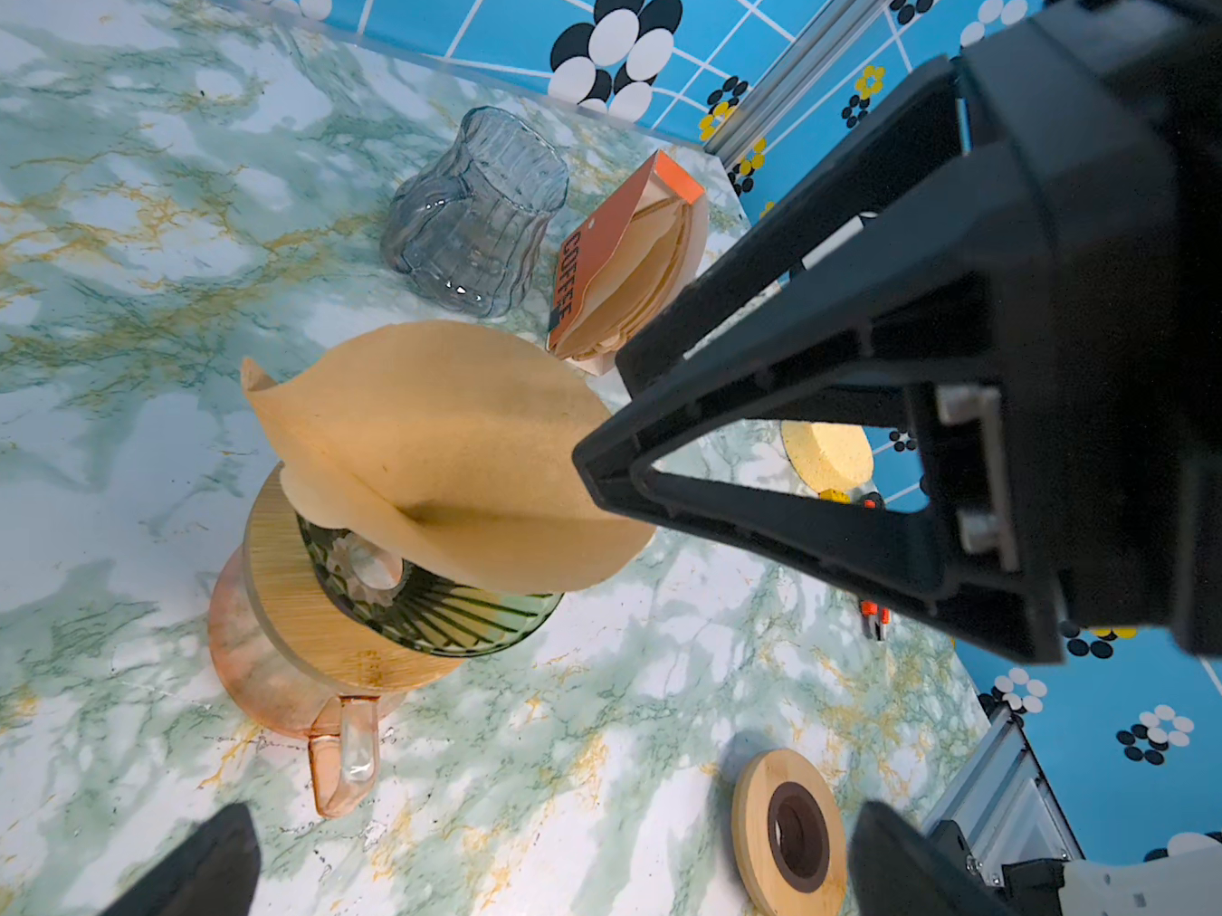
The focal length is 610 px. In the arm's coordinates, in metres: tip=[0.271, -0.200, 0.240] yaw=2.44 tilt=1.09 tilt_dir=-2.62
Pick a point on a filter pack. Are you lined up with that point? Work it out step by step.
Filter pack: pixel (624, 262)
Spot straight below the gripper: (250, 849)
Error right in the picture ~ 0.156 m
Error up in the picture ~ 0.342 m
Picture right, in the arm's axes = (cos(yaw), sin(yaw)) = (cos(2.44), sin(2.44)) = (-0.764, 0.645)
Picture up, in the arm's axes = (-sin(yaw), cos(yaw)) = (-0.645, -0.764)
Move = error right * picture right + error up * picture up = 0.156 * (-0.764, 0.645) + 0.342 * (-0.645, -0.764) = (-0.340, -0.161) m
Target = tip + move = (0.271, -0.200) + (-0.340, -0.161) = (-0.069, -0.361) m
Length of the move = sqrt((-0.340)**2 + (-0.161)**2) = 0.376 m
Lined up (within 0.02 m)? 0.376 >= 0.02, so no
